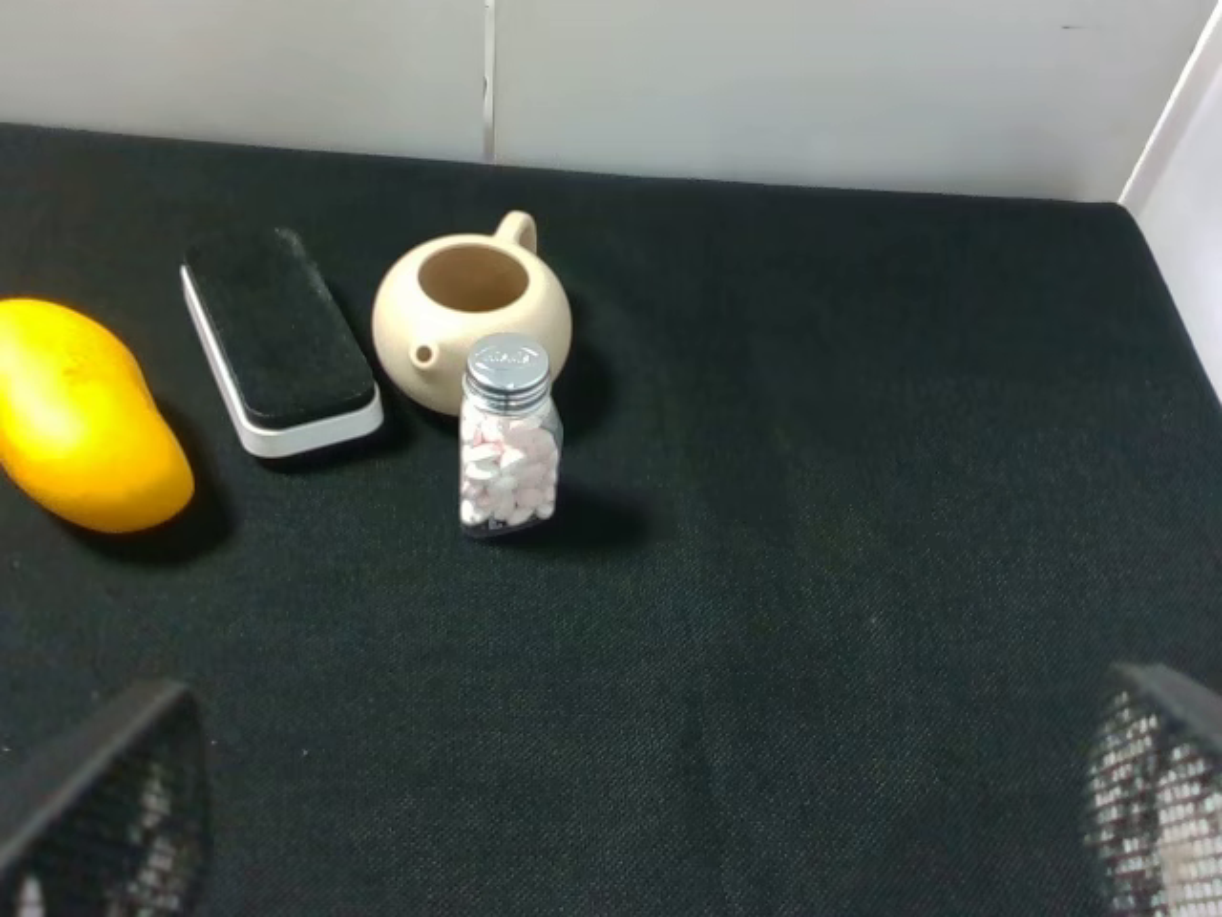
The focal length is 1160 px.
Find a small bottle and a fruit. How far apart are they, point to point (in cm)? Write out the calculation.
Small bottle: pixel (510, 430), depth ≈ 43.6 cm
Fruit: pixel (90, 449), depth ≈ 42.7 cm
Gap across the image ≈ 15.2 cm
Depth gap = 43.6 - 42.7 = 0.9 cm
Total distance = √(gap across the image² + depth gap²) = √(15.2² + 0.9²) = 15.2 cm
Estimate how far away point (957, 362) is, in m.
0.589
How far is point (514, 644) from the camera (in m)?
0.445
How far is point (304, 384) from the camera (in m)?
0.488
